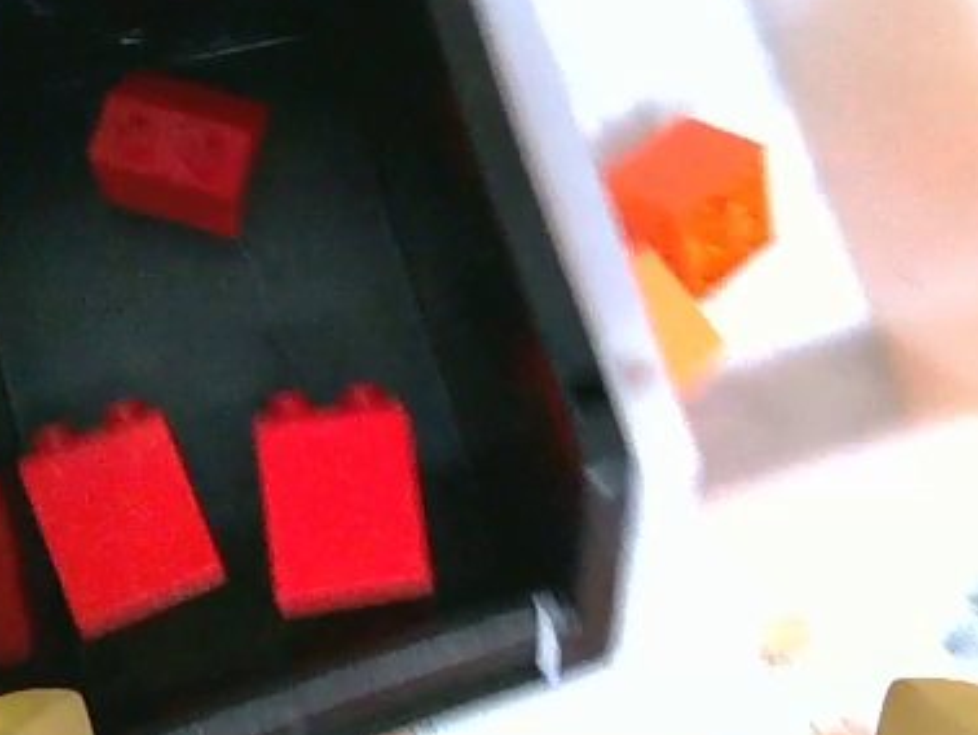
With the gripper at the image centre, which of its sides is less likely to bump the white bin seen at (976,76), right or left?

left

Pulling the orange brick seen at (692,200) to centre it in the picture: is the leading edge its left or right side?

left

